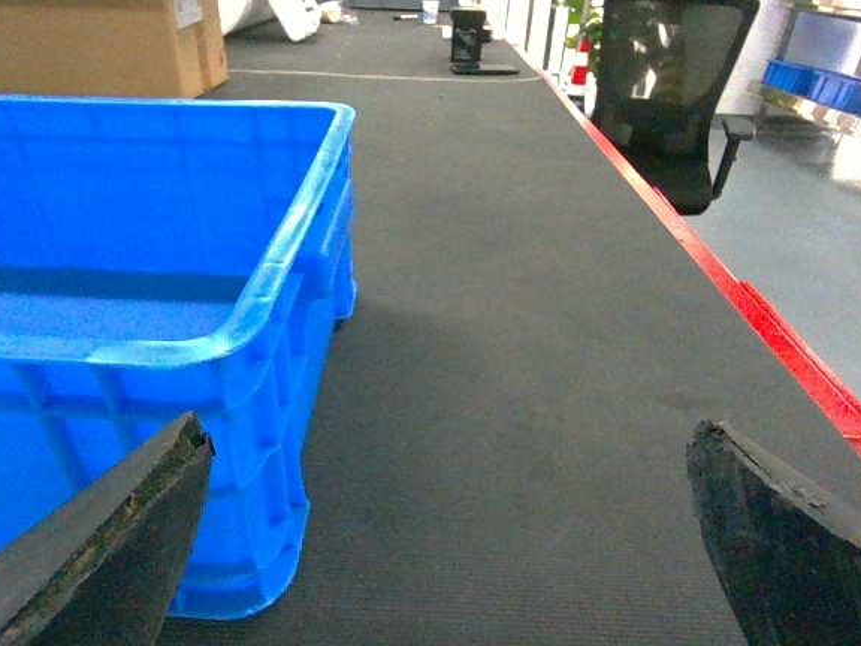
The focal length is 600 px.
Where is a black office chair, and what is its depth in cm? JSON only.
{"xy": [674, 56], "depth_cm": 198.5}
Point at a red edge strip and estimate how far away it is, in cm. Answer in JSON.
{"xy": [763, 331], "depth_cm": 52.5}
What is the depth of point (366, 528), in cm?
34.0
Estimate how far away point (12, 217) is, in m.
0.529
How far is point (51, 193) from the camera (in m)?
0.513
